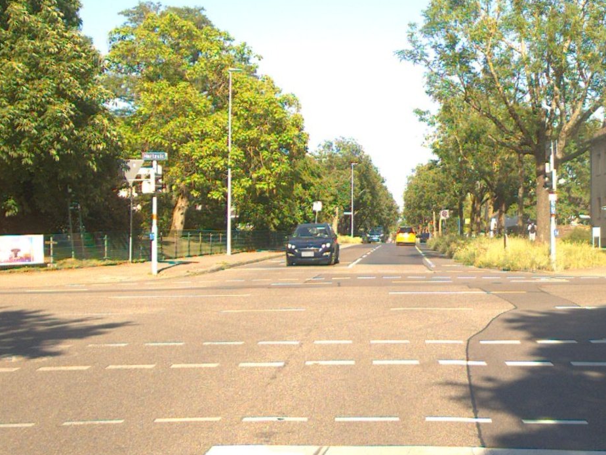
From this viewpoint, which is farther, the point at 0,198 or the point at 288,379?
the point at 0,198

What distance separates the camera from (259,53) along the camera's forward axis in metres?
57.7

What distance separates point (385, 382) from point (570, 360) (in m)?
2.48

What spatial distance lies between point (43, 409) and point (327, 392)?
7.79 ft

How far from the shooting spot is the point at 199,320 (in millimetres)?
16921

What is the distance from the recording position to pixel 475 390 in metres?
9.35

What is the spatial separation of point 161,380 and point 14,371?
6.11ft

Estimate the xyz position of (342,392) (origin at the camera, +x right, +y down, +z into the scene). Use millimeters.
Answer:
(350, 1391, 9384)

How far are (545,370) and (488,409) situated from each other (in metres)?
2.39

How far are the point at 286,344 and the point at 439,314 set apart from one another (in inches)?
164

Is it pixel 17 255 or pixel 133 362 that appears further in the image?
pixel 17 255

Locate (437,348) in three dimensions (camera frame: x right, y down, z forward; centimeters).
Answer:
(157, 135, 1226)

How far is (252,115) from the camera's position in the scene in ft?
178

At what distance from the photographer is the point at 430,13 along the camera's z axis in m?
38.2

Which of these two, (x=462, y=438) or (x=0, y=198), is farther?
(x=0, y=198)

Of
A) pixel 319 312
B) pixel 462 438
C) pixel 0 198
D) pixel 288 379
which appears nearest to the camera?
pixel 462 438

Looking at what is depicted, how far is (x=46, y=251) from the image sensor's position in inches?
1433

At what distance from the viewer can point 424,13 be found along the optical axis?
1512 inches

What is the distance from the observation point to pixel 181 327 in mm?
15758

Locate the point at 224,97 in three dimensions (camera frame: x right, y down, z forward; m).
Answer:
(-4.21, -6.75, 58.74)

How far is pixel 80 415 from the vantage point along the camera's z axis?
8777 mm

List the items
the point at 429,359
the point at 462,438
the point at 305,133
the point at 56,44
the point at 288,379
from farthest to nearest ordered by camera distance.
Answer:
the point at 305,133 → the point at 56,44 → the point at 429,359 → the point at 288,379 → the point at 462,438

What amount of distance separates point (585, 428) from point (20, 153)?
2477 cm
